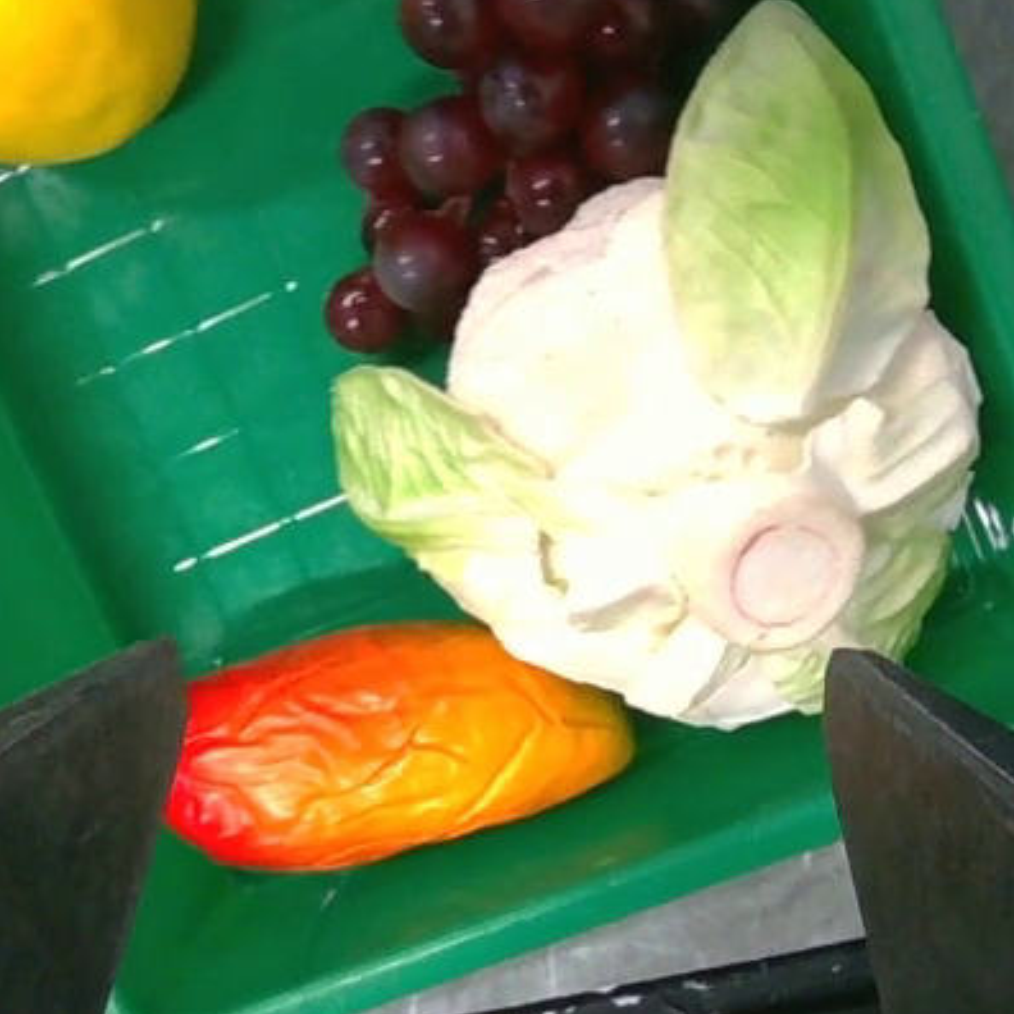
**position of the pale green-white lettuce wrt camera, x right, y down, z forward, units centimeters?**
(2.3, -0.9, 20.5)

**xyz of the round yellow toy lemon relative to the camera, in centimeters, axes x right, y down, z forward.**
(-10.3, -9.5, 21.0)

